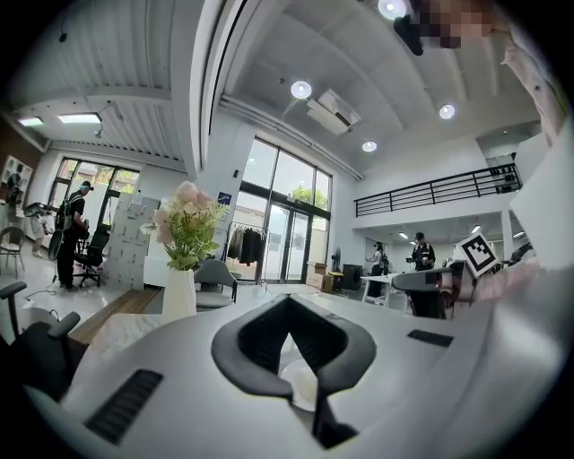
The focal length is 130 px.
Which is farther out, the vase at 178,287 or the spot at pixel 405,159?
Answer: The spot at pixel 405,159.
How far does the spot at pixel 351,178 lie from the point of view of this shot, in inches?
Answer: 224.4 in.
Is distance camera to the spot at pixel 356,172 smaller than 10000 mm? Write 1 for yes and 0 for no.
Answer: 1
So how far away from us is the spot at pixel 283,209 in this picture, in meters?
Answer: 4.249 m.
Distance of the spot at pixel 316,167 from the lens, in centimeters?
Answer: 504.8 cm.
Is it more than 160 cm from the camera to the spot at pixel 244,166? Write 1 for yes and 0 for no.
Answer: 1
